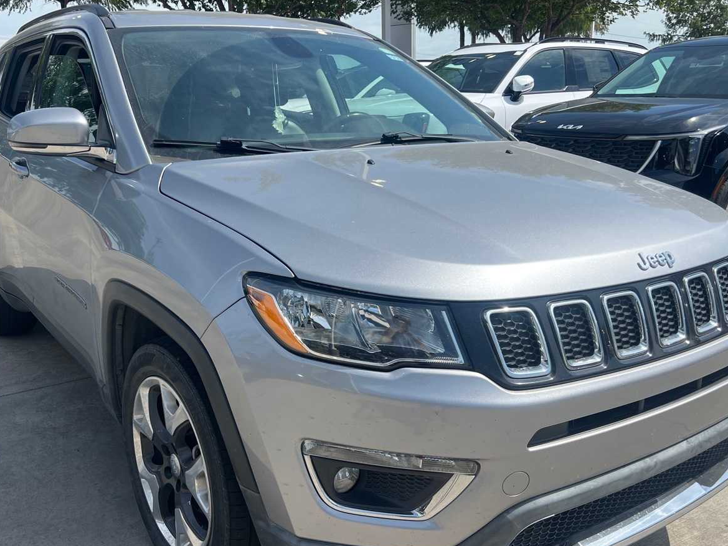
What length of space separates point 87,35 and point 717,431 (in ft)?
8.91

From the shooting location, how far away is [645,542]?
9.82 ft

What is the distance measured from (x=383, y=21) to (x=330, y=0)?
2456 mm

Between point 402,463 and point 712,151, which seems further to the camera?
point 712,151

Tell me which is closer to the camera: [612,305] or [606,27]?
[612,305]

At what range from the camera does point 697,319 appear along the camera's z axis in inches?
96.3

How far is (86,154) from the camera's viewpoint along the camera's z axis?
3.00m

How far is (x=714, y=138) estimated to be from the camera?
6.25 metres

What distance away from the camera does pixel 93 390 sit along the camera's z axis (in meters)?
4.32

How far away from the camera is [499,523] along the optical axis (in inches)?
81.6

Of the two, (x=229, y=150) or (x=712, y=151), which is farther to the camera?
(x=712, y=151)

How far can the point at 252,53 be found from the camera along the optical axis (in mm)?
3506

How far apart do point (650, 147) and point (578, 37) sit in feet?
17.1

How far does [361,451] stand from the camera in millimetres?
2031

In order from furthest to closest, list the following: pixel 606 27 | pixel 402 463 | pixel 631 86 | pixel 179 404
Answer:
pixel 606 27 > pixel 631 86 > pixel 179 404 > pixel 402 463

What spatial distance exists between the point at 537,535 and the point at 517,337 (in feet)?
1.84

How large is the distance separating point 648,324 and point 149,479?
5.50 feet

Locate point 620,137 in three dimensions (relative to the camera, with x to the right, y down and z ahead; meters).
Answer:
(1.91, -1.00, 6.40)

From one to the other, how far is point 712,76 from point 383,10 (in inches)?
471

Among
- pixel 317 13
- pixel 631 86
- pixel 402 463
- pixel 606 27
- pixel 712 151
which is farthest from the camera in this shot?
pixel 606 27

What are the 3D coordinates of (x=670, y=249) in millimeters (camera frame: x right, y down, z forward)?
(868, -64, 2424)

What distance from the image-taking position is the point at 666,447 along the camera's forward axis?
2.35 m

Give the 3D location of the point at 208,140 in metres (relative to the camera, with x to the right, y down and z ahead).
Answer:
(-0.56, -0.47, 3.03)
